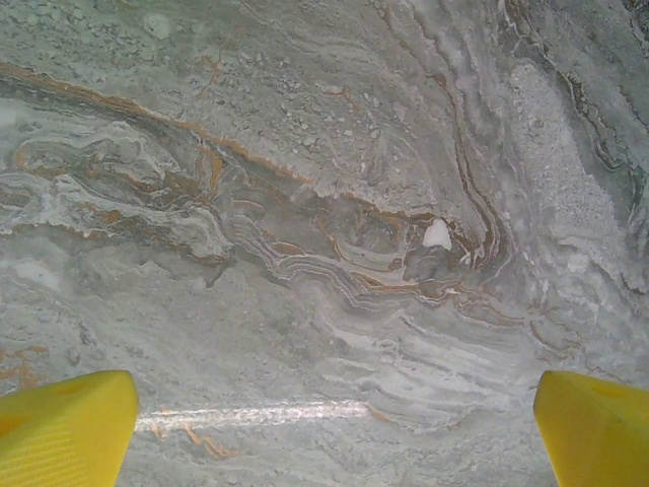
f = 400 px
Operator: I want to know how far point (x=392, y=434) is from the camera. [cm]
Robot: Approx. 24.0 centimeters.
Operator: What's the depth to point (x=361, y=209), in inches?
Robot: Approx. 8.6 inches.
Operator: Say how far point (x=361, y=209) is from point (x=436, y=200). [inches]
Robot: Approx. 2.0 inches.
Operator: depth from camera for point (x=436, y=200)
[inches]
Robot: Approx. 9.3 inches.
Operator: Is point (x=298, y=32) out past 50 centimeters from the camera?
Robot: No.
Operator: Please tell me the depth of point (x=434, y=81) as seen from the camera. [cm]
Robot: Approx. 22.9 centimeters.
